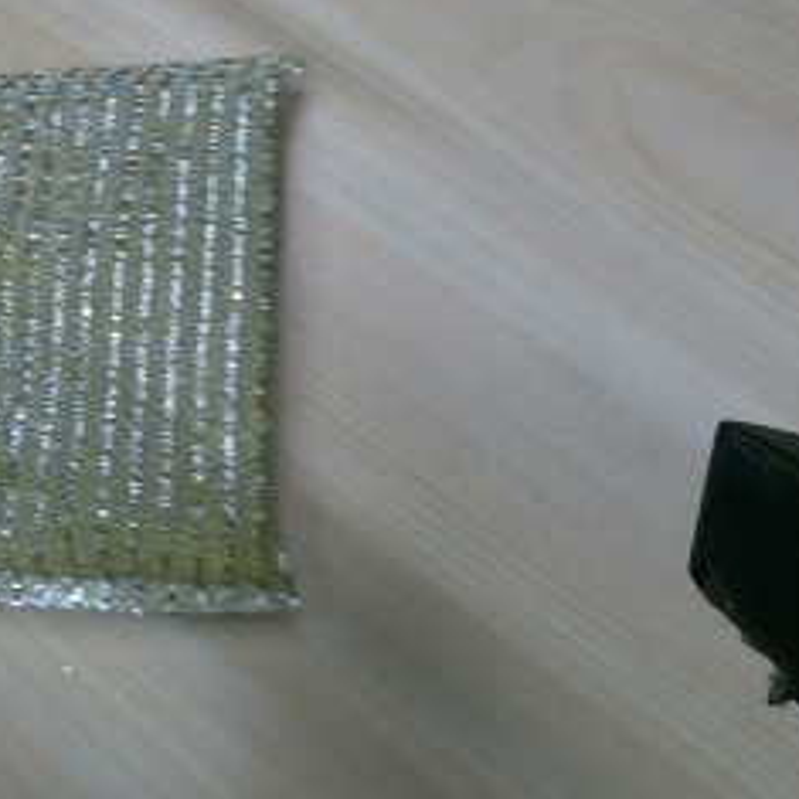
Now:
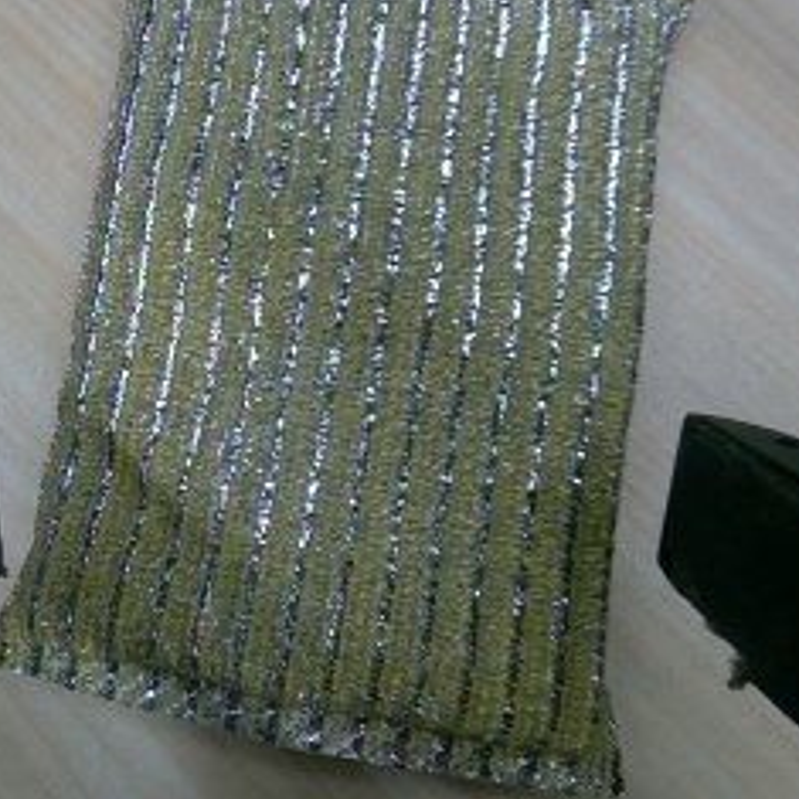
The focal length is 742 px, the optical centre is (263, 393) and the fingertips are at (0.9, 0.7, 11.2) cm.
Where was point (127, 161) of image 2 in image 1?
out of view
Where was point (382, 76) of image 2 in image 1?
[84, 139]
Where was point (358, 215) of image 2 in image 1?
[67, 229]
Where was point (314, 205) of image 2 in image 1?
[37, 229]
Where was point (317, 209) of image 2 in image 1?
[39, 231]
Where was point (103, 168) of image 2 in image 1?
out of view
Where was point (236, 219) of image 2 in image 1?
out of view
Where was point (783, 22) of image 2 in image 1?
[377, 69]
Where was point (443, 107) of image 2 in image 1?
[125, 153]
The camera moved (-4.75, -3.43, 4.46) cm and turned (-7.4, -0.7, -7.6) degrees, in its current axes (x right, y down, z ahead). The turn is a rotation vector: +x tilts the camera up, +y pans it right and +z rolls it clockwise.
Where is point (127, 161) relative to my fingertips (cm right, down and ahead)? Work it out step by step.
In image 1: out of view, so can't triangulate
Depth ≈ 12.6 cm
Right of the camera = (x - centre x) * depth / focal length = (127 - 263) * 12.6 / 742 = -2.3 cm
Down from the camera = (y - centre y) * depth / focal length = (161 - 393) * 12.6 / 742 = -3.9 cm
Offset = (right, down, depth) - fingertips = (-2.3, -3.9, 12.6) - (0.9, 0.7, 11.2) = (-3.2, -4.6, 1.4) cm
Would the fingertips close on that exact spot? no
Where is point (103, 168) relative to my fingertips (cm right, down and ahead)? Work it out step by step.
In image 1: out of view, so can't triangulate
Depth ≈ 12.7 cm
Right of the camera = (x - centre x) * depth / focal length = (103 - 263) * 12.7 / 742 = -2.7 cm
Down from the camera = (y - centre y) * depth / focal length = (168 - 393) * 12.7 / 742 = -3.9 cm
Offset = (right, down, depth) - fingertips = (-2.7, -3.9, 12.7) - (0.9, 0.7, 11.2) = (-3.6, -4.6, 1.5) cm
Would the fingertips close on that exact spot? no
